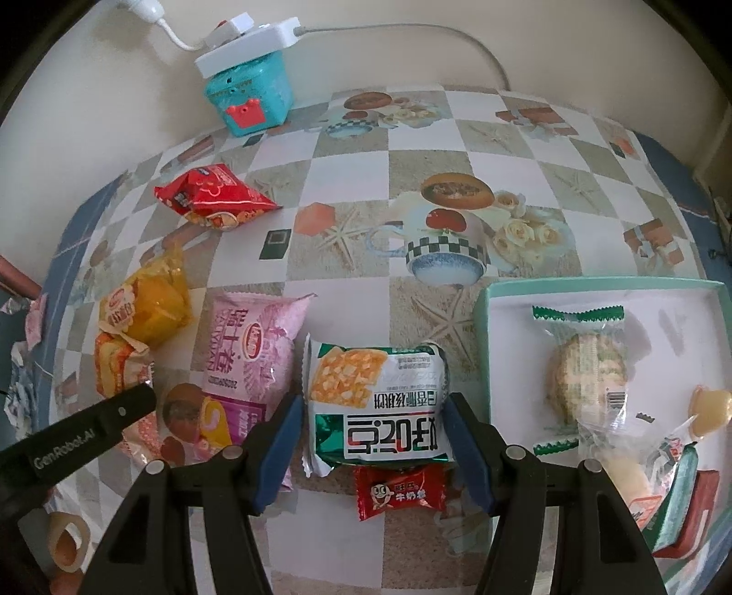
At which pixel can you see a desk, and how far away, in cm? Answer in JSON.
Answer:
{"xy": [348, 151], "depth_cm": 20.8}

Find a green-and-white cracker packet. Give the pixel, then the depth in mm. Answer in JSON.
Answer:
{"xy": [377, 397], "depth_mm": 113}

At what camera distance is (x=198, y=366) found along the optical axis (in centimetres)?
15.9

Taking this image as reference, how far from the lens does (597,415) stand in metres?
0.099

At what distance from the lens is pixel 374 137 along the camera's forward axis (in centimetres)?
21.2

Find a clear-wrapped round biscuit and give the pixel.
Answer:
[588, 370]

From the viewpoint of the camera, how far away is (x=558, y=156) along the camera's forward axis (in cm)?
18.5

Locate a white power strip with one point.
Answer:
[248,46]

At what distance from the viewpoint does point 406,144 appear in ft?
0.666

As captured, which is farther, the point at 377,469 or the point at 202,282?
the point at 202,282

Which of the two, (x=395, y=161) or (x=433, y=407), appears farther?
(x=395, y=161)

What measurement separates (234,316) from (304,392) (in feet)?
0.174

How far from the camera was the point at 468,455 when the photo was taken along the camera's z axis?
0.080m

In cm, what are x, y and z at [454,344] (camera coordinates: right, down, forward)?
(4.5, 1.2, 14.4)

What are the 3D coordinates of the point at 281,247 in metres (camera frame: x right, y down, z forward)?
(-0.061, -0.050, 0.179)

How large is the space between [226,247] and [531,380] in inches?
8.66

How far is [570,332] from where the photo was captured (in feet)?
0.407

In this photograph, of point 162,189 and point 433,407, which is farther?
point 162,189

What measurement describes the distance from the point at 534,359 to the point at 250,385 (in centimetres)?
14.1

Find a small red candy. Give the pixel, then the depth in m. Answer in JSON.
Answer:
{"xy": [400, 492], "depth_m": 0.109}

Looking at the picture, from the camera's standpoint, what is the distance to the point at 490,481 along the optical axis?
0.063m

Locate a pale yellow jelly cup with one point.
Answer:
(710,407)

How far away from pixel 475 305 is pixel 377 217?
3.43 inches
